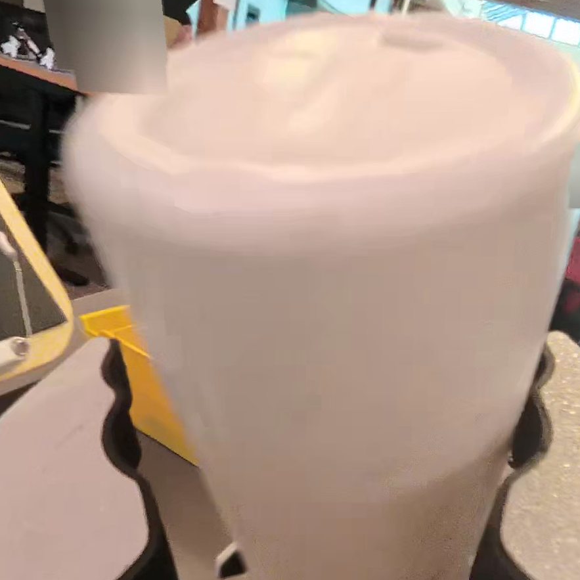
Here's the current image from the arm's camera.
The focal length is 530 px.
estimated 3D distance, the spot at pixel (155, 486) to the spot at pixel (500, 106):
50.3 cm
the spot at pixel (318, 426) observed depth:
7.3 cm
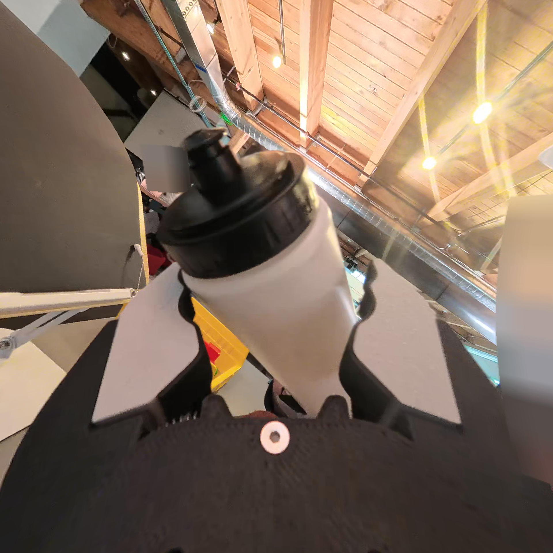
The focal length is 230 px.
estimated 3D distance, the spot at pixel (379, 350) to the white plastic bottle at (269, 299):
4.1 cm
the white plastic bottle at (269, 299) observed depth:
8.8 cm
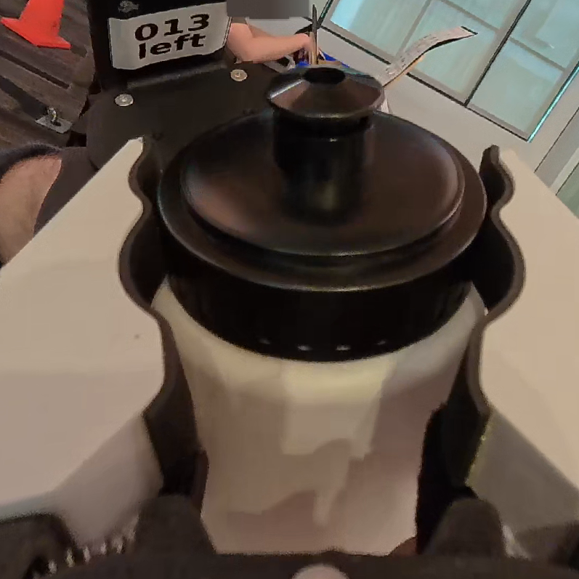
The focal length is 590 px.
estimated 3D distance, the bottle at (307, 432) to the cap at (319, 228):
3.7 cm
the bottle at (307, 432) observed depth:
10.9 cm
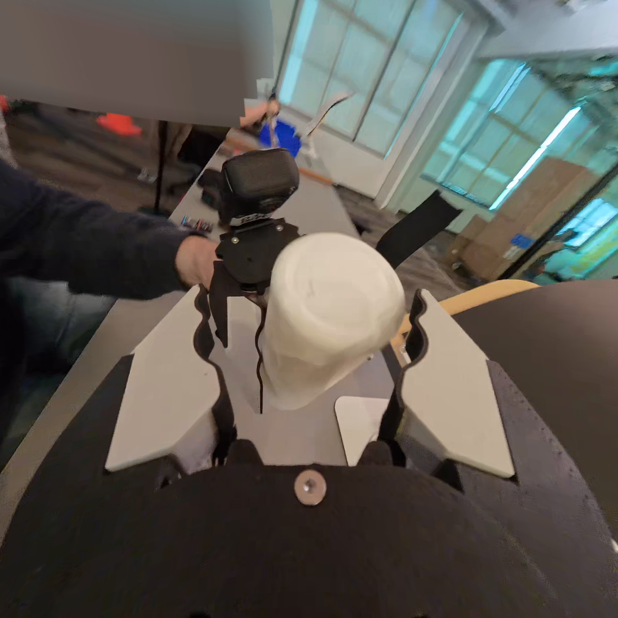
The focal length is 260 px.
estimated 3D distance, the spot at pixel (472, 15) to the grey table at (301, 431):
560.4 cm
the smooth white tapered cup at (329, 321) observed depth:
11.1 cm
